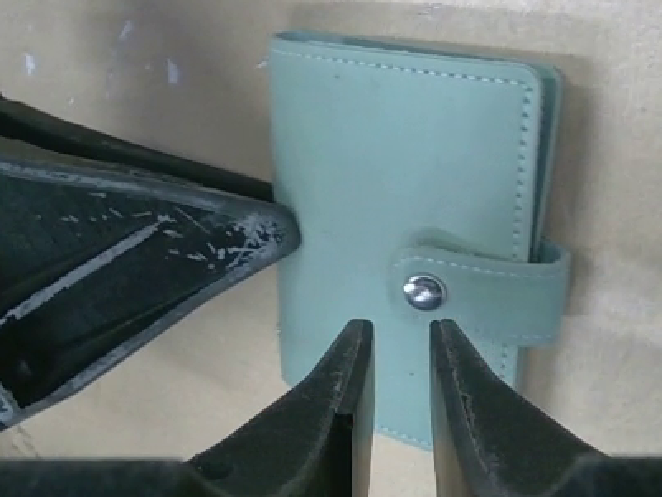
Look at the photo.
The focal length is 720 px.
Prompt: Can you see whether the surface at (487, 18) or the surface at (246, 132) is farther from the camera? Return JSON.
Response: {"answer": "surface at (246, 132)"}

Prompt: Depth estimate for the surface at (7, 354), please. Report lengths in cm. Return JSON.
Response: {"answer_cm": 17.7}

Prompt: Tell me the distance from the viewpoint to the surface at (520, 151). Report lengths in cm. Return JSON.
Response: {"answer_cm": 14.9}

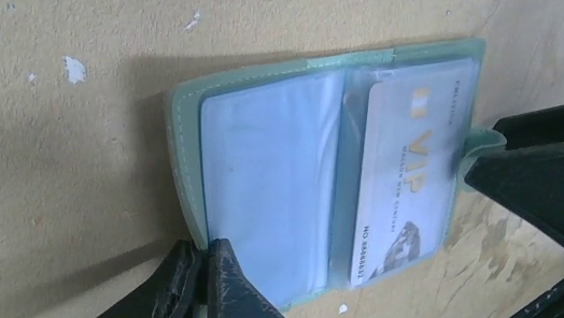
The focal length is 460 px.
Prompt: Can you see whether the surface at (206, 185) or the surface at (64, 32) is farther from the camera? Return JSON.
Response: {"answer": "surface at (206, 185)"}

Prompt: Depth estimate for the surface at (228, 161), please. Report lengths in cm. Return JSON.
Response: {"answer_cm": 14.5}

Prompt: Tell me the distance from the viewpoint to the surface at (344, 91). Report lengths in cm. Return JSON.
Response: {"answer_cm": 16.7}

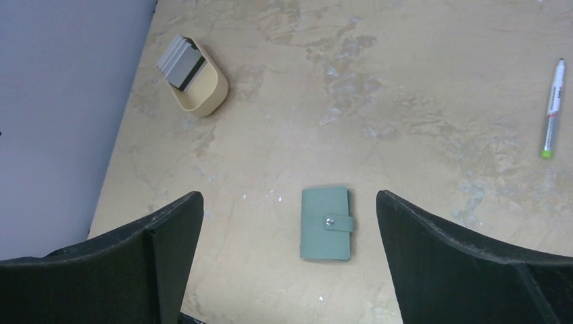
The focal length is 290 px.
Prompt: Can you see whether the surface at (176, 310) or the surface at (276, 275) is farther from the camera? Return JSON.
Response: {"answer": "surface at (276, 275)"}

Prompt: Depth estimate for the surface at (171, 103), please. Report lengths in cm. Return JSON.
Response: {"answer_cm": 66.2}

Prompt: Tell me the distance from the viewpoint to the surface at (527, 73). Report lengths in cm. Return JSON.
Response: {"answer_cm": 38.3}

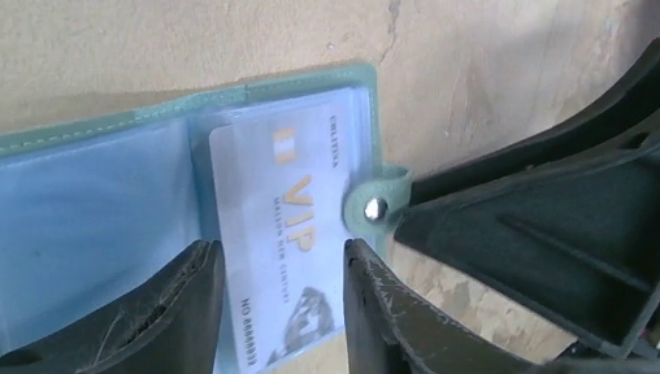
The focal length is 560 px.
Prompt: Can you see whether the surface at (368, 351) or the surface at (176, 29) is farther from the camera? Return JSON.
Response: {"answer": "surface at (176, 29)"}

Prompt: Depth estimate for the surface at (218, 73), please. Report lengths in cm. Return JSON.
Response: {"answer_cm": 17.6}

Prompt: Tell me the distance from the viewpoint to the surface at (37, 188). Report lengths in cm. Return JSON.
Response: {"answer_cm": 14.5}

